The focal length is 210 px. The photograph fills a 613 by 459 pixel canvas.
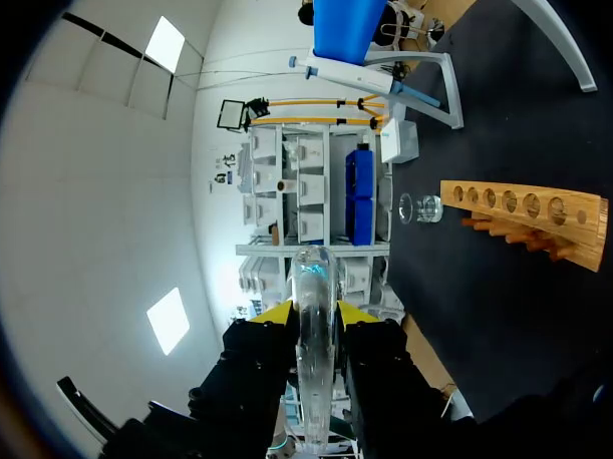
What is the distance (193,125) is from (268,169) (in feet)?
4.829

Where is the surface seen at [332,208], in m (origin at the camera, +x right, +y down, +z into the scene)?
(0.294, -0.233, 2.379)

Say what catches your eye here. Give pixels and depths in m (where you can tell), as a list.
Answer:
- test tube (315, 283): 0.113 m
- beaker (424, 207)

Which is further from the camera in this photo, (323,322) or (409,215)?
(409,215)

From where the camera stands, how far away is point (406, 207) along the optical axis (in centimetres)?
40.6

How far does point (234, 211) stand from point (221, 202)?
20.9 centimetres

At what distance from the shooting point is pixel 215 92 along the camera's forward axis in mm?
2147

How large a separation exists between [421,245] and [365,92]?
2.293 meters

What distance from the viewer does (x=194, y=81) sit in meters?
2.018

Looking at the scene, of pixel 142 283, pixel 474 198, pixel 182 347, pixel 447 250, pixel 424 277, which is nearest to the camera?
pixel 474 198

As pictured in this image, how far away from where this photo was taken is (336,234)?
243.5cm

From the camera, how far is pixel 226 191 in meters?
2.423

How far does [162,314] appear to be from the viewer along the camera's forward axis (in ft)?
5.633

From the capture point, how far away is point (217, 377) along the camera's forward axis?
0.063 metres

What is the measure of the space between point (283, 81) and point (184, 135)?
4.521 feet

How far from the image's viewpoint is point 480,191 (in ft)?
0.564

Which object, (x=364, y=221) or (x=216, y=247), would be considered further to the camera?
(x=216, y=247)

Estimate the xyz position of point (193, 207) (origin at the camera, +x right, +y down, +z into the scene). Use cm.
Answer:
(-149.2, -27.7, 249.1)
